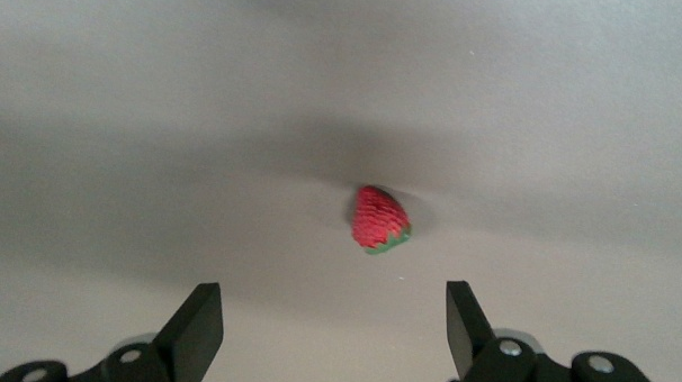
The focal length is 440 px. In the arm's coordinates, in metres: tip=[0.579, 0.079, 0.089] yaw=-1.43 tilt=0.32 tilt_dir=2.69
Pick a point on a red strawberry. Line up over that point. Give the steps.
Red strawberry: pixel (380, 224)
Where the gripper would land: (371, 178)
Gap right in the picture ≈ 0.008 m
Gap up in the picture ≈ -0.017 m
Picture right, in the arm's axes = (cos(yaw), sin(yaw)) = (cos(-1.43), sin(-1.43)) = (0.140, -0.990)
Picture up, in the arm's axes = (-sin(yaw), cos(yaw)) = (0.990, 0.140)
Move = gap right × picture right + gap up × picture up = 0.008 × (0.140, -0.990) + (-0.017) × (0.990, 0.140) = (-0.016, -0.010) m
New position = tip + move = (0.579, 0.079) + (-0.016, -0.010) = (0.563, 0.069) m
Distance to move = √((-0.016)² + (-0.010)²) = 0.019 m
Lined up to begin with (within 0.02 m)? 0.019 < 0.02, so yes
